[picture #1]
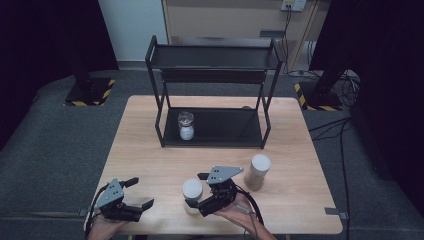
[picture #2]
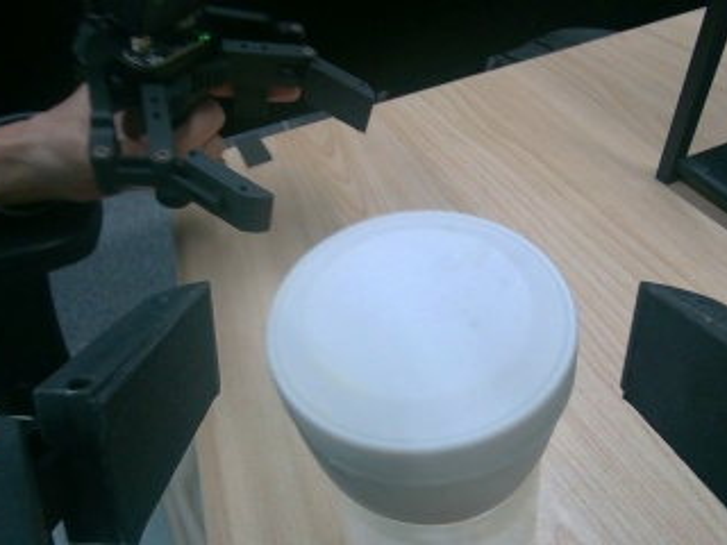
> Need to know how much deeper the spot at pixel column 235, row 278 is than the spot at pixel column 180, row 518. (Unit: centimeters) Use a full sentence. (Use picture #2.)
From the viewpoint, the spot at pixel column 235, row 278 is farther than the spot at pixel column 180, row 518 by approximately 11.5 cm.
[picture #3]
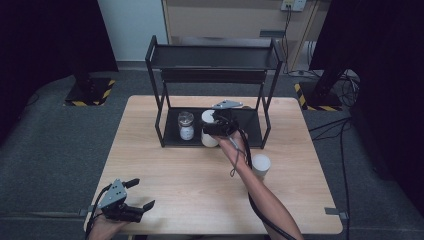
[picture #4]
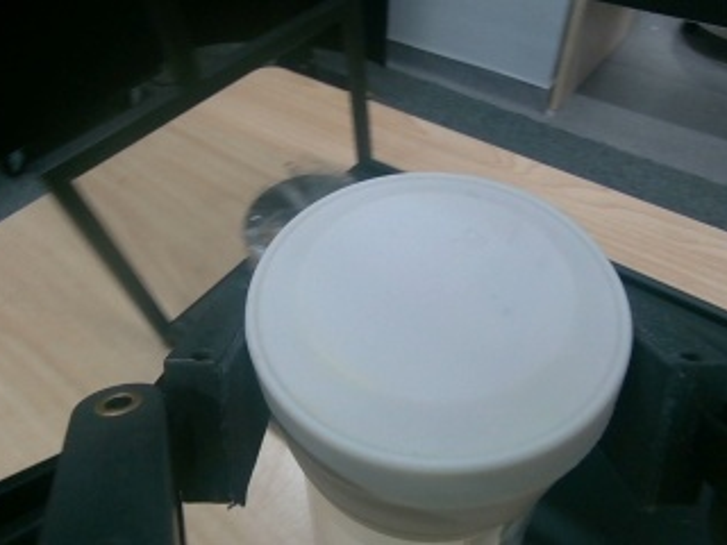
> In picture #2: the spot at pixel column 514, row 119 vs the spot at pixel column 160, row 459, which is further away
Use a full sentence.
Between the spot at pixel column 514, row 119 and the spot at pixel column 160, row 459, the more distant from the lens is the spot at pixel column 514, row 119.
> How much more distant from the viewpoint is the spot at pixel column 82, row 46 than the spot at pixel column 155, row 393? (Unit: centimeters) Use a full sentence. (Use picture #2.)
The spot at pixel column 82, row 46 is farther from the camera than the spot at pixel column 155, row 393 by 22.5 cm.
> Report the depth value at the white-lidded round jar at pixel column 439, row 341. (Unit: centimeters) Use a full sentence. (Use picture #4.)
Measured from the camera, the white-lidded round jar at pixel column 439, row 341 is 7.8 cm away.
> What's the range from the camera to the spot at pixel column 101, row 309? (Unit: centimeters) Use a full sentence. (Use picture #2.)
The photo places the spot at pixel column 101, row 309 at a depth of 133.7 cm.
